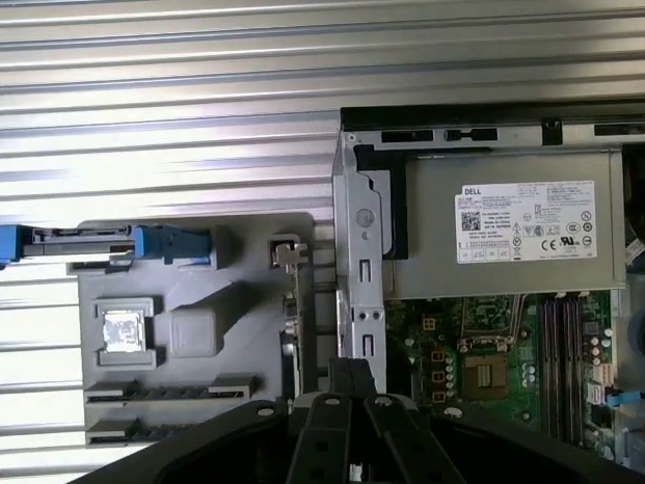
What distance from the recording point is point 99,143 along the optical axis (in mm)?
378

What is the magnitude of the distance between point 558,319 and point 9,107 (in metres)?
0.538

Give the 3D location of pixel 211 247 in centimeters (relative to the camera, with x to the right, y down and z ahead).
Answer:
(-9.1, 0.5, 33.5)

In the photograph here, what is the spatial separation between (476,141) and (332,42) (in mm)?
222

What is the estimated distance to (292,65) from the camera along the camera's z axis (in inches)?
14.86

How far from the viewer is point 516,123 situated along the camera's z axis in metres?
0.213

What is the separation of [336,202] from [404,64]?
0.468 feet

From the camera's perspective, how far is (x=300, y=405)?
0.116 meters

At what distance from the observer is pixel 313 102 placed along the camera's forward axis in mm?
378

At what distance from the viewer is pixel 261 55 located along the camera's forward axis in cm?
37.7

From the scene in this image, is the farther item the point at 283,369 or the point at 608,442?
the point at 608,442

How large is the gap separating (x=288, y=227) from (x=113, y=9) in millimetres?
260

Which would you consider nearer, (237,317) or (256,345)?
(237,317)

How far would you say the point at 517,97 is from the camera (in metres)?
0.377

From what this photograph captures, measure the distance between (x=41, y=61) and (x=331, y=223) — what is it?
31.0 centimetres

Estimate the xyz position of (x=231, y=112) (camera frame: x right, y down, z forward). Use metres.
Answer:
(-0.084, -0.119, 0.378)

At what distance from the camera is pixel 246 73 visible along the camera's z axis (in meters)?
0.377

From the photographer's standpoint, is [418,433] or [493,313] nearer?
[418,433]

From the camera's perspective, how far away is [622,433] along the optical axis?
15.10 inches

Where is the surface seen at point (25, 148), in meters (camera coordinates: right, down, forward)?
(-0.277, -0.088, 0.378)

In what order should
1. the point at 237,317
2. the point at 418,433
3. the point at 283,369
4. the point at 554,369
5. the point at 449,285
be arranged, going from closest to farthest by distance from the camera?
1. the point at 418,433
2. the point at 449,285
3. the point at 283,369
4. the point at 237,317
5. the point at 554,369

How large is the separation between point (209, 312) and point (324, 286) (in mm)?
157

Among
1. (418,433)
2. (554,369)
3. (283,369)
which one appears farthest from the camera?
(554,369)
